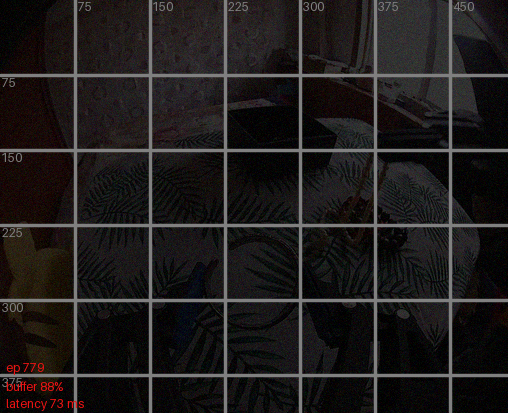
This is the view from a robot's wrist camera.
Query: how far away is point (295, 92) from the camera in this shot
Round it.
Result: 5 ft.
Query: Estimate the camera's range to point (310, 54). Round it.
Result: 5 ft.
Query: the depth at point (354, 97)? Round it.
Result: 4 ft.
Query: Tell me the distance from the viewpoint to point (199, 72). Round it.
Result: 5 ft.
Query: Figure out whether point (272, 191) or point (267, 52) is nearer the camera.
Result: Point (272, 191).
